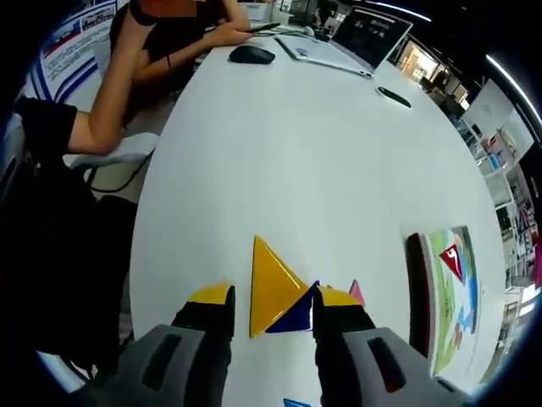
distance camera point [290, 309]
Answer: That's 0.120 m.
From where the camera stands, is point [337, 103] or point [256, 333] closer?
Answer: That's point [256, 333].
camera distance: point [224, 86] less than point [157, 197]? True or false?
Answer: false
